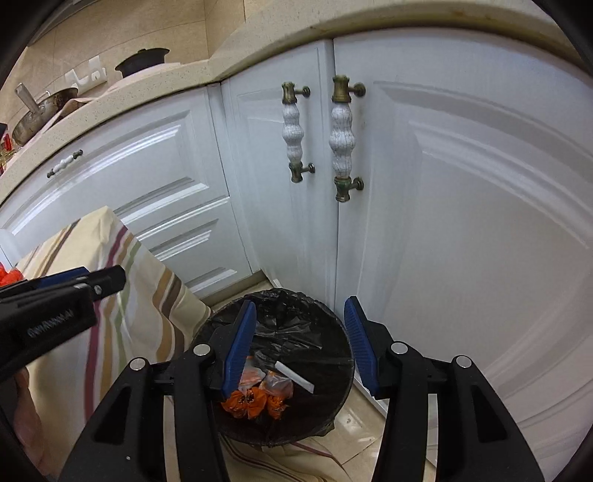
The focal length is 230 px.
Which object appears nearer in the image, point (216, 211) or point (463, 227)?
point (463, 227)

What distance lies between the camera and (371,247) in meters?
0.24

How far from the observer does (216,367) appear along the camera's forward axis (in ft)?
0.22

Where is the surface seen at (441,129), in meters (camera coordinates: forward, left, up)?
(0.117, -0.096, 0.081)

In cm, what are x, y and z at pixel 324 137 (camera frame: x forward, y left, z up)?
(22.0, -2.7, 11.8)

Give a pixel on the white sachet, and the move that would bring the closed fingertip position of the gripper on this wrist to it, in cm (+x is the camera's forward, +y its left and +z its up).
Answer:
[295, 376], offset (20.1, 0.8, -17.2)

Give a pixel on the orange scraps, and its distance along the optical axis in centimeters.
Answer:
(256, 402), 32.8 centimeters

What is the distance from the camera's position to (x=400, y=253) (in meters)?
0.21

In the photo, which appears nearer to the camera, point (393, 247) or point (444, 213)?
point (444, 213)

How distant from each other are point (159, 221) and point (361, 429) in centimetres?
77.8

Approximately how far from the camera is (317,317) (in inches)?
15.42

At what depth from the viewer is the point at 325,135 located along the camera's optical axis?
0.22 m

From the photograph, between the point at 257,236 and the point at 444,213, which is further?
the point at 257,236

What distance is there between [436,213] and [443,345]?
143 millimetres

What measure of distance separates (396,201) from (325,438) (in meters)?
0.60

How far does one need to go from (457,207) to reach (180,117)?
21.93 inches

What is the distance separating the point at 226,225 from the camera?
2.121 ft

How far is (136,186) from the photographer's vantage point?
0.44 metres

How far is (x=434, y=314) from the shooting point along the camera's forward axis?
190 millimetres
